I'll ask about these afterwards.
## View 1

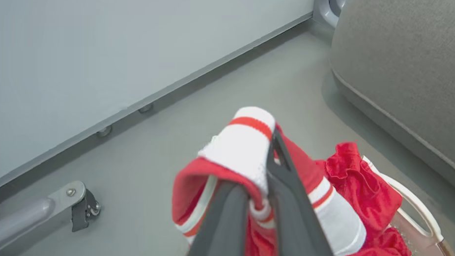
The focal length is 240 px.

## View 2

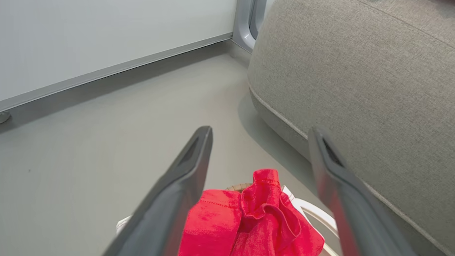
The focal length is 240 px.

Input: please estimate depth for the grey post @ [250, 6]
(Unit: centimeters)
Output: 64.8 cm.
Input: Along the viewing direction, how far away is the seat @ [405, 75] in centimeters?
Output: 25.0 cm.
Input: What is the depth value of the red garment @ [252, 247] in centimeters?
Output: 23.5 cm.
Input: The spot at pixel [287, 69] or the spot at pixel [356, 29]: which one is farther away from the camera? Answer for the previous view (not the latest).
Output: The spot at pixel [287, 69].
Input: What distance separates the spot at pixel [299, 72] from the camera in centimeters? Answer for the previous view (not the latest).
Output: 63.9 cm.
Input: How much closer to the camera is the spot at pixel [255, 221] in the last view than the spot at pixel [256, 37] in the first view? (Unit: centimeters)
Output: 37.6 cm.
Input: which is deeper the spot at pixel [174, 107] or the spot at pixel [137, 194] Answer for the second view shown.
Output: The spot at pixel [174, 107].
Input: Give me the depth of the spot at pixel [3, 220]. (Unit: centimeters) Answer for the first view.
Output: 43.2 cm.
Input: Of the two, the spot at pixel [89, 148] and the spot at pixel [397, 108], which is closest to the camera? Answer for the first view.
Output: The spot at pixel [397, 108].
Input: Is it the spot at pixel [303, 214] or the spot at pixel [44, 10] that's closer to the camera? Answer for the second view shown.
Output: The spot at pixel [303, 214].
